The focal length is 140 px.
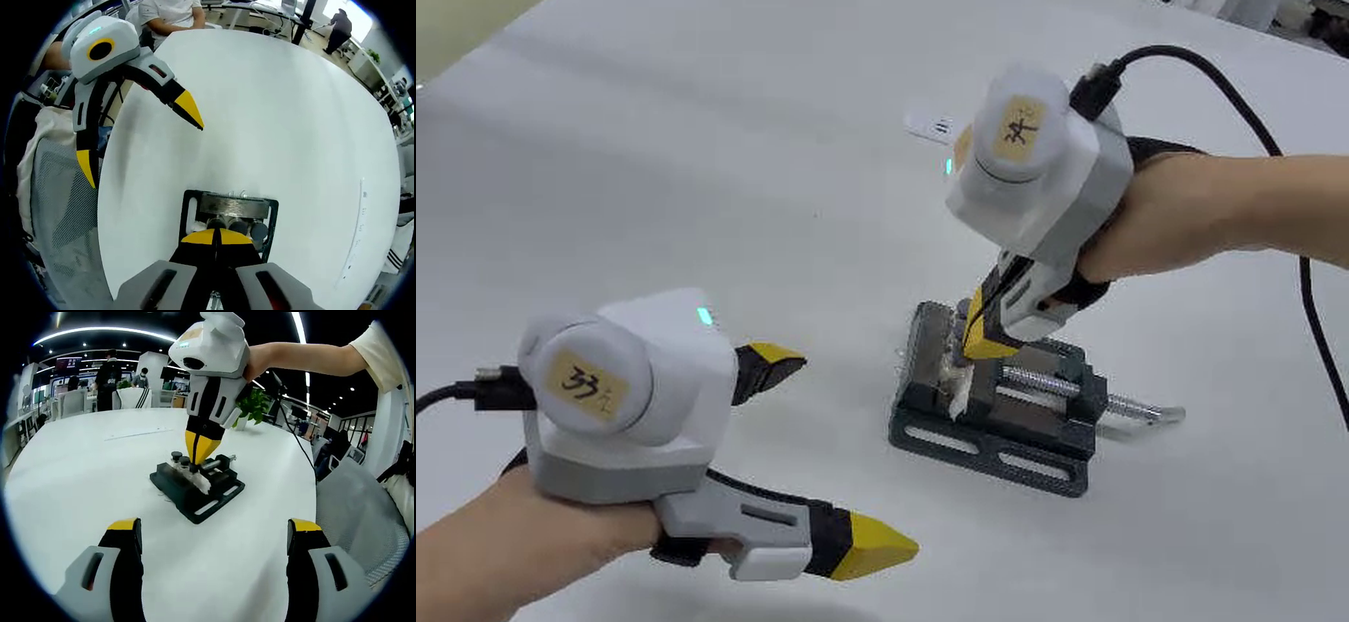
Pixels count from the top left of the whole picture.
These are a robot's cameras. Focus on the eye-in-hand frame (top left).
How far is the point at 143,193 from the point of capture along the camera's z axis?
195mm

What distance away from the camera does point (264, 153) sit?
0.203m

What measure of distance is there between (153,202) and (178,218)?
0.157 feet

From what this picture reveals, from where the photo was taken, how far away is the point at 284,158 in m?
0.200

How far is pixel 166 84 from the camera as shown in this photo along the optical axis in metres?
0.125

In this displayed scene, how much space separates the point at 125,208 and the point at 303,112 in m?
0.378

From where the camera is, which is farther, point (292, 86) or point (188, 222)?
point (292, 86)

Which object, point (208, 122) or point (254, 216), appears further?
point (208, 122)

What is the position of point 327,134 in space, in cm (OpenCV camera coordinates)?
(23.7, -6.1, 20.7)

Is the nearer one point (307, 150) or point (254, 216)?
point (254, 216)

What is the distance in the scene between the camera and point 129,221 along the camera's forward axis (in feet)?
0.611

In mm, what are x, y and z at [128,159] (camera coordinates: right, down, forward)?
(-150, -7, 207)

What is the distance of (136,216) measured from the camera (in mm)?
188

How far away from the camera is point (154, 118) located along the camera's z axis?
221 millimetres

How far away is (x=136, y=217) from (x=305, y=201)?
0.280 meters

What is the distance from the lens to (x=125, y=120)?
22.5 centimetres

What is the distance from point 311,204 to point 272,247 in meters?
0.098
